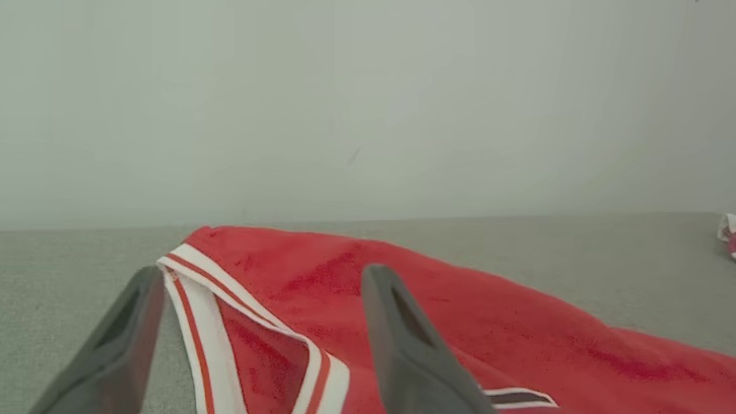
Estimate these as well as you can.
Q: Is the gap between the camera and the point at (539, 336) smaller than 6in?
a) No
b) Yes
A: a
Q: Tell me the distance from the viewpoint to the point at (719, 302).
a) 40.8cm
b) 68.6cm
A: a
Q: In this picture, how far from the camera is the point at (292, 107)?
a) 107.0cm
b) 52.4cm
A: b
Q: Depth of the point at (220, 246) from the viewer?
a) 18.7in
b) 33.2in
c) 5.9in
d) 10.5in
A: d
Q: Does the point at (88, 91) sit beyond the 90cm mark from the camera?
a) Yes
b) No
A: b
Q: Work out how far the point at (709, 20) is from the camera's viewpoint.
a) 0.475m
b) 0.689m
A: b
